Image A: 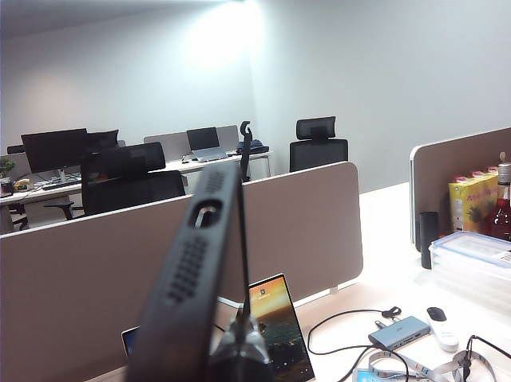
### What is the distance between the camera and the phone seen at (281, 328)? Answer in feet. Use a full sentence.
Seen from the camera, the phone seen at (281, 328) lies at a depth of 2.2 feet.

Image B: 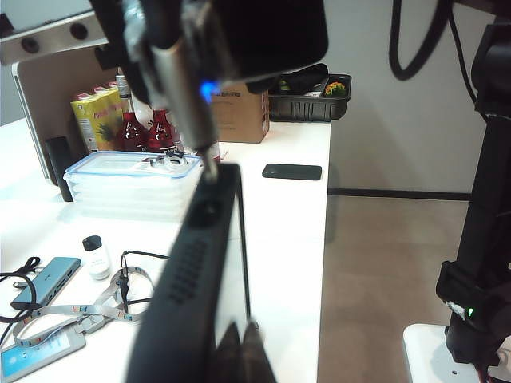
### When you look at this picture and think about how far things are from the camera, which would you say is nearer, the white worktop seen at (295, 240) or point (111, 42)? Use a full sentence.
When the white worktop seen at (295, 240) and point (111, 42) are compared by distance to the camera, the closer is point (111, 42).

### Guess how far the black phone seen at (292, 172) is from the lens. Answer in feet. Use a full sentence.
Relative to the camera, the black phone seen at (292, 172) sits at a depth of 3.3 feet.

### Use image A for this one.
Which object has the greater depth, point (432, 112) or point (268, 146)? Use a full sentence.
Seen from the camera, of point (432, 112) and point (268, 146) the further one is point (268, 146).

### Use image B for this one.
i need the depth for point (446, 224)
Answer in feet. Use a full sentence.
Seen from the camera, point (446, 224) lies at a depth of 6.7 feet.

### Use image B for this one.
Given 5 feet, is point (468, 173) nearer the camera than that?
Nope.

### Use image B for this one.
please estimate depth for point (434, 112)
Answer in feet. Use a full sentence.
Looking through the camera, point (434, 112) is about 6.7 feet away.

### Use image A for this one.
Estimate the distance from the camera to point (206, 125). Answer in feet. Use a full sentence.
From the look of it, point (206, 125) is 16.8 feet from the camera.

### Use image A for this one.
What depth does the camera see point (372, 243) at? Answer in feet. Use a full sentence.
Point (372, 243) sits 4.2 feet from the camera.

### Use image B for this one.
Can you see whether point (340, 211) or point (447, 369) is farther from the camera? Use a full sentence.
For point (340, 211) versus point (447, 369), the deeper object is point (340, 211).

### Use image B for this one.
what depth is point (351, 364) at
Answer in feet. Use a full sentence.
Point (351, 364) is at a depth of 4.2 feet.

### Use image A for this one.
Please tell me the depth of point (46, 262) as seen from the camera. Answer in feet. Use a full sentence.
The estimated depth of point (46, 262) from the camera is 2.1 feet.

